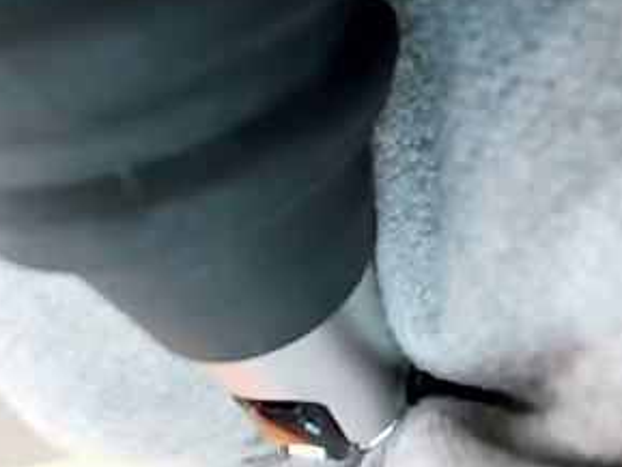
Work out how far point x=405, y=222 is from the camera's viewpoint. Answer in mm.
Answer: 69 millimeters
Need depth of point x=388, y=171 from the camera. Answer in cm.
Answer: 6.8 centimeters
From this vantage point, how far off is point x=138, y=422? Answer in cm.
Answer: 11.6 centimeters
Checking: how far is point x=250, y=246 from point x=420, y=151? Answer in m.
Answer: 0.019 meters
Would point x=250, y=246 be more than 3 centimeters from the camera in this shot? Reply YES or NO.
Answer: YES
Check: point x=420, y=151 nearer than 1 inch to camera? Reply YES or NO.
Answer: NO
